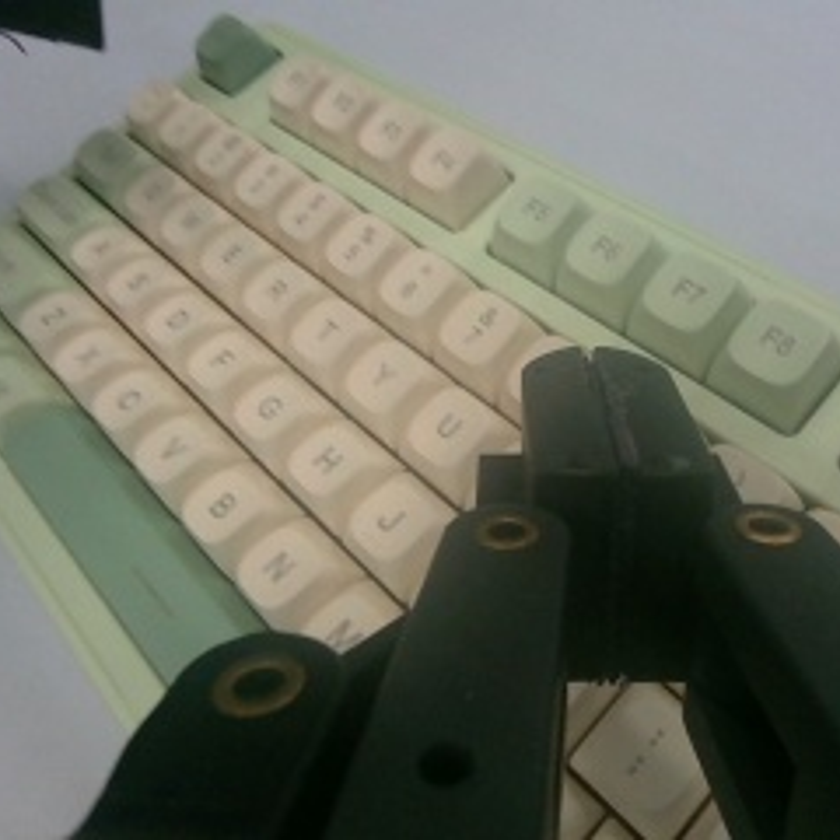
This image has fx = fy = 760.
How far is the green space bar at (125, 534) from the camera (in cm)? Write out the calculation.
Actual span ≈ 1.8 cm
Opposite edges: (83, 569), (162, 505)
Span in the image = sqrt((162 - 83)^2 + (569 - 505)^2) = 102 px
Distance = focal length * actual span / span in the image = 760 * 1.8 / 102 = 13.4 cm
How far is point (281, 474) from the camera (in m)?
0.144
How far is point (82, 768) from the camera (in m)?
0.149
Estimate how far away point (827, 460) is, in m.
0.126
